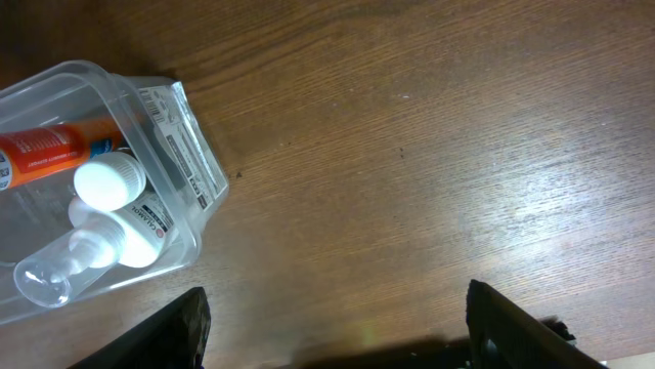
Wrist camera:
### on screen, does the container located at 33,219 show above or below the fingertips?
above

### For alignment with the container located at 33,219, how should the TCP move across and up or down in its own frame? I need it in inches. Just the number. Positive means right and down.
(-11.5, 3.9)

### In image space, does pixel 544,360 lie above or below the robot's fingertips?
below

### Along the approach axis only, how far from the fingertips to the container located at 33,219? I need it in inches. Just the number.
8.3

